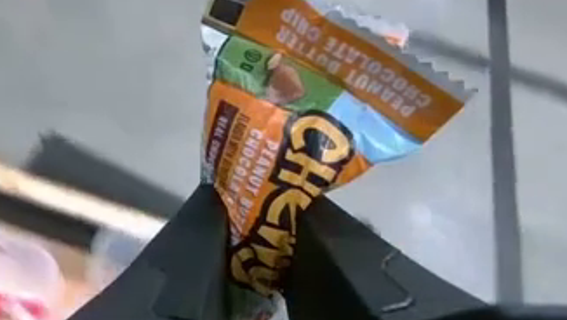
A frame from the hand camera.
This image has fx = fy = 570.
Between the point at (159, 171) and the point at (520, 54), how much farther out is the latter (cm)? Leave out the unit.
63.0
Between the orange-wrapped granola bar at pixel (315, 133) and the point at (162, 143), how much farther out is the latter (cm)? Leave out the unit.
134.7
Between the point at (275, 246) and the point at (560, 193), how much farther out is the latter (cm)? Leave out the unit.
165.3
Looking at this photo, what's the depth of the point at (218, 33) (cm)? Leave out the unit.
9.3
